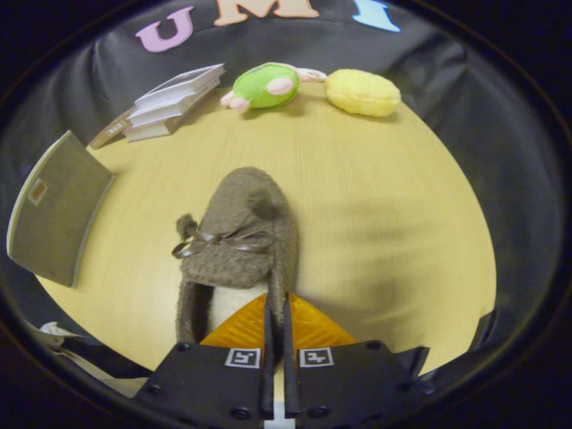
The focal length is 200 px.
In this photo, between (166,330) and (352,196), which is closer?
(166,330)

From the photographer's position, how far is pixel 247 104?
12.54 inches

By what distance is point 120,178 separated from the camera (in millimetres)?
293

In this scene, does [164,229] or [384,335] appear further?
[164,229]

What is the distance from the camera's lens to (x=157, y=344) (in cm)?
14.0

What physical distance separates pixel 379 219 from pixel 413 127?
303mm

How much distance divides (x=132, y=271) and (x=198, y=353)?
0.211 metres

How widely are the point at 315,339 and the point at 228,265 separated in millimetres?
87

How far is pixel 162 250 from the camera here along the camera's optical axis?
0.679 feet

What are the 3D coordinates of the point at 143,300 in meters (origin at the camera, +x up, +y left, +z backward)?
(-0.119, 0.176, -0.171)

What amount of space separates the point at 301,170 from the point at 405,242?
17.6 centimetres

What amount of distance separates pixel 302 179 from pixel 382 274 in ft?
0.553

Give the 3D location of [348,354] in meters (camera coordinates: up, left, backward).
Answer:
(-0.069, -0.028, -0.060)

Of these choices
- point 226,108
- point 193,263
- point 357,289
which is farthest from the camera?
point 226,108

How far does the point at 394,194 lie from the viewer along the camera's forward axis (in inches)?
9.42

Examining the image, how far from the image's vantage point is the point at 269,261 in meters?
0.142

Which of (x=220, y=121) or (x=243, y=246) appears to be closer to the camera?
(x=243, y=246)

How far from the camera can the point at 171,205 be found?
0.246m

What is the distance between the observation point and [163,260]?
0.657 ft

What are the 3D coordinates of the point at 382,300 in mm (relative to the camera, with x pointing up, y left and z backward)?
(-100, -100, -166)

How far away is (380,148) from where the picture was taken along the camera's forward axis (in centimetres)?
28.8

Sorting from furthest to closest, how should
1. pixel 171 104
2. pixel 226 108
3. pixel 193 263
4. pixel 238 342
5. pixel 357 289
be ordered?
1. pixel 226 108
2. pixel 171 104
3. pixel 357 289
4. pixel 193 263
5. pixel 238 342

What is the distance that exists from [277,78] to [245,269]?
36.0cm
